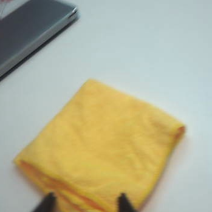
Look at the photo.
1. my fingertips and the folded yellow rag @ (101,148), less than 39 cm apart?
yep
